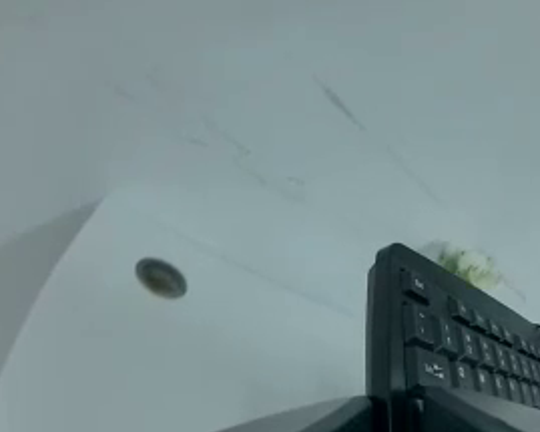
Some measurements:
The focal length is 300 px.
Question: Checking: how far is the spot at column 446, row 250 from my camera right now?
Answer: 60 cm.

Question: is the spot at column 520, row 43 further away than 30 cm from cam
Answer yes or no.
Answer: Yes.

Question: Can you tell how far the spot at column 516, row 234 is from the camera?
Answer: 62 cm.

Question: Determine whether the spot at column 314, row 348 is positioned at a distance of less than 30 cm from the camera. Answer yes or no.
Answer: No.

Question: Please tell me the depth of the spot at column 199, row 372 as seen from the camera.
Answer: 32 cm.

